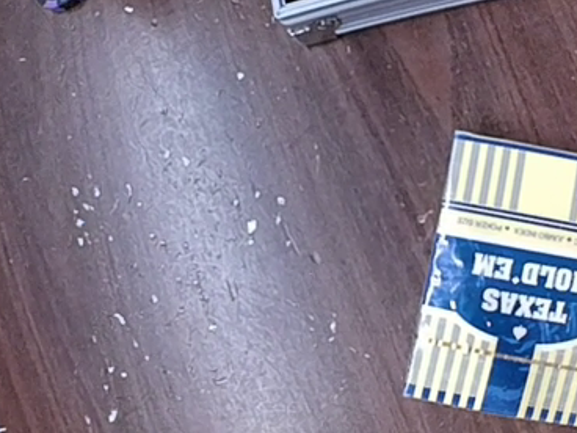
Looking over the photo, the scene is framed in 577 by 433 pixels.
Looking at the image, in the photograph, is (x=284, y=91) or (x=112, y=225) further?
(x=112, y=225)

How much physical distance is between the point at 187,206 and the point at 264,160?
0.038 metres

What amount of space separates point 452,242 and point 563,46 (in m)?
0.089

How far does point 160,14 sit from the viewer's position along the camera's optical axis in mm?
227

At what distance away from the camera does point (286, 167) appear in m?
0.205

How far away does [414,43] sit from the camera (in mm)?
192

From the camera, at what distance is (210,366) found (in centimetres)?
21.2

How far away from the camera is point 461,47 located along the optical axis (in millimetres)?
186

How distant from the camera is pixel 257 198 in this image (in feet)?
0.684

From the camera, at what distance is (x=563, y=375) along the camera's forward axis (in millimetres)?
151

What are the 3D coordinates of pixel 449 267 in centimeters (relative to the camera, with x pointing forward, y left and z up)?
(16.5, -5.1, -1.7)

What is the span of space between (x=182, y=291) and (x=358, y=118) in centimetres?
10.0

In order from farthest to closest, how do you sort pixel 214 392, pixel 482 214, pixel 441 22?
pixel 214 392, pixel 441 22, pixel 482 214

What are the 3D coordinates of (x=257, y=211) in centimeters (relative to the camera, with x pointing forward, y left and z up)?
(20.8, 1.2, 0.2)

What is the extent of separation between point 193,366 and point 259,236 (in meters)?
0.062

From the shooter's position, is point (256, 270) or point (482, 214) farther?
point (256, 270)

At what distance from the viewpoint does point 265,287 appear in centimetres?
20.6

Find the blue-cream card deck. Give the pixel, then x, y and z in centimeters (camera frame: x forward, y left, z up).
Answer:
(526, 273), at (15.7, -7.5, -1.9)
